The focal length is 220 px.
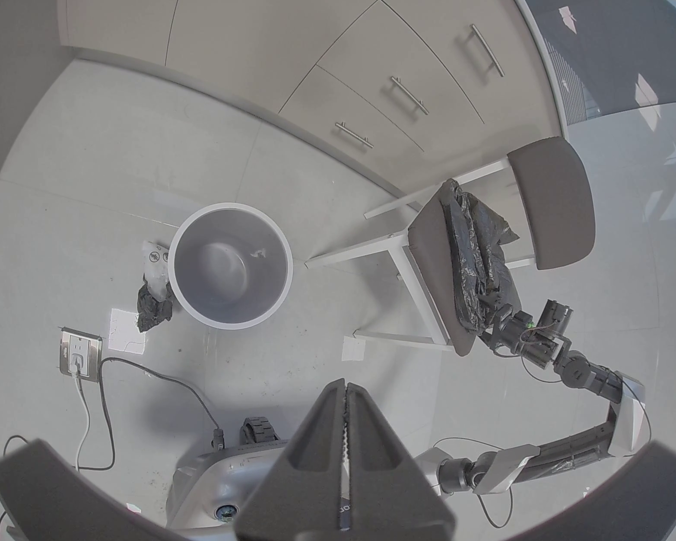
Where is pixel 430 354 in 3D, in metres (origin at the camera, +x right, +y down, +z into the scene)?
(0.534, 0.491, 1.190)

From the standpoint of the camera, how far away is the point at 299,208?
752mm

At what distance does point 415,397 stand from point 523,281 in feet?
2.805

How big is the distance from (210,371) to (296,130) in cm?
82.2

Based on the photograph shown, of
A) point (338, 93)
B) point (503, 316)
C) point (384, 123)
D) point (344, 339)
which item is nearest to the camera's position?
point (503, 316)

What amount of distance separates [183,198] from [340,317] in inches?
25.13

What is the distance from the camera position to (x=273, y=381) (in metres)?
0.638

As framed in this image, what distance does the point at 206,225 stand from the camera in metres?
0.412

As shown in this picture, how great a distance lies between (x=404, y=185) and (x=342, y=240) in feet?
1.216

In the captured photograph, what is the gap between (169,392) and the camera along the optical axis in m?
0.455

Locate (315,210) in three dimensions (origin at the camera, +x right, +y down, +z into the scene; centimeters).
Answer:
(-8.0, -21.8, 79.2)

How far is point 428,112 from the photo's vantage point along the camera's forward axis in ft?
1.626

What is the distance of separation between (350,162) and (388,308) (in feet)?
2.168

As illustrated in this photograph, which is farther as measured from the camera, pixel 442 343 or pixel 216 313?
pixel 442 343

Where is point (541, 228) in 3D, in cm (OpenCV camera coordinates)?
(59.1, -12.3, 50.0)

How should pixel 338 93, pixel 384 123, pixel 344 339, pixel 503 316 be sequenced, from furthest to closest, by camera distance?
1. pixel 344 339
2. pixel 384 123
3. pixel 338 93
4. pixel 503 316

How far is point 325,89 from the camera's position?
1.618ft

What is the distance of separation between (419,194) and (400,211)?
40.3 centimetres

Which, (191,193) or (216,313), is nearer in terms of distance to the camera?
(216,313)

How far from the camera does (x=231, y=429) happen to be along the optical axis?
0.537 metres

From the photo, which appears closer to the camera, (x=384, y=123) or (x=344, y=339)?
(x=384, y=123)

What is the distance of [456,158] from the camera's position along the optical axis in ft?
2.220

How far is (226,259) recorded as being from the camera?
0.580 meters
